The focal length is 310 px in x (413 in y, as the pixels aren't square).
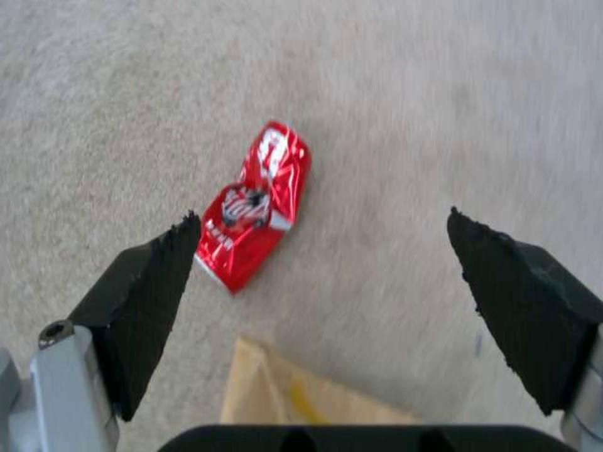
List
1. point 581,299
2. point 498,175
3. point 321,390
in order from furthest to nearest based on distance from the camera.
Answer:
point 498,175
point 321,390
point 581,299

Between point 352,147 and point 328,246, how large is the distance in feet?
0.307

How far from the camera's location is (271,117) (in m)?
0.344

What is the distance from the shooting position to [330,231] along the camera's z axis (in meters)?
0.308

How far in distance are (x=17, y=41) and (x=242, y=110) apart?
27.4 centimetres

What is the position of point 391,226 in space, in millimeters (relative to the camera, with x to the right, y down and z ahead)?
(91, 4, 313)

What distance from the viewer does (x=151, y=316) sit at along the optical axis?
0.088 m

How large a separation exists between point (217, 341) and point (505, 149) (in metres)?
0.346

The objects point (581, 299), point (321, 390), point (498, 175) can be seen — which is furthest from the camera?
point (498, 175)

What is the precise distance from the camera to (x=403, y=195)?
32.4cm

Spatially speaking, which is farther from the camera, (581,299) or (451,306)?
(451,306)

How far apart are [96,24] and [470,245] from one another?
0.454 meters

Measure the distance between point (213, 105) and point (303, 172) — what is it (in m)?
0.136

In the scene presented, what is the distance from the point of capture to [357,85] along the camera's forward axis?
36.7 centimetres

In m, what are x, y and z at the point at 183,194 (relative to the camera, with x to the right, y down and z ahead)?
(-0.119, -0.021, 0.309)

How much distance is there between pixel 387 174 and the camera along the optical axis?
1.091 ft

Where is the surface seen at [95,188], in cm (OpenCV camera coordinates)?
(-20.6, -2.5, 30.4)

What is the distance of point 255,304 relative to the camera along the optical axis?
278 millimetres

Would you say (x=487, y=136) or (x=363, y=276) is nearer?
(x=363, y=276)

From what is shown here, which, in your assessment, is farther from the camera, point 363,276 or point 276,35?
point 276,35

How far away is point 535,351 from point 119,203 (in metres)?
0.328

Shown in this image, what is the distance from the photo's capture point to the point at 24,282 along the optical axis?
0.886 ft

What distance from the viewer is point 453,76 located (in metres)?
0.380
